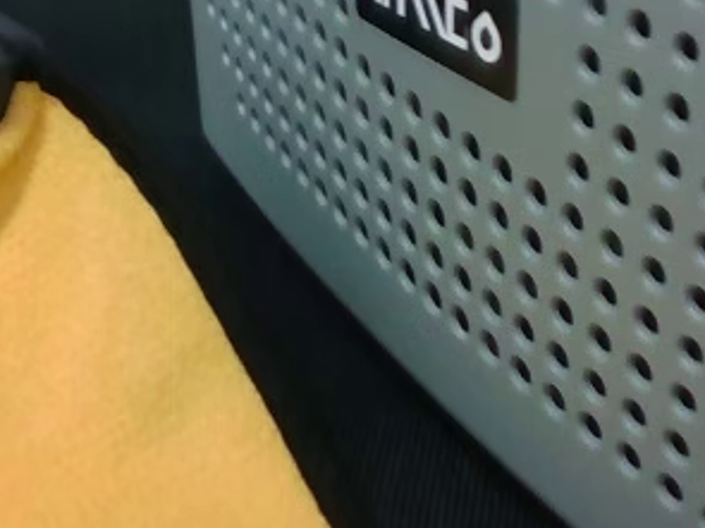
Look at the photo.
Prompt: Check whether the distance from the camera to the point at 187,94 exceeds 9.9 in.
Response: Yes

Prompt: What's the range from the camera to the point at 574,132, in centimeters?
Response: 26.3 cm

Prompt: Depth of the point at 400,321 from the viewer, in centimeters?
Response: 34.4 cm

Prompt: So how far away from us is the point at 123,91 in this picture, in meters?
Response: 0.455 m

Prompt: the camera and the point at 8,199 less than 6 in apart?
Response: No

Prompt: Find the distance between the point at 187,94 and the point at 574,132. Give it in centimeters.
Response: 21.6 cm

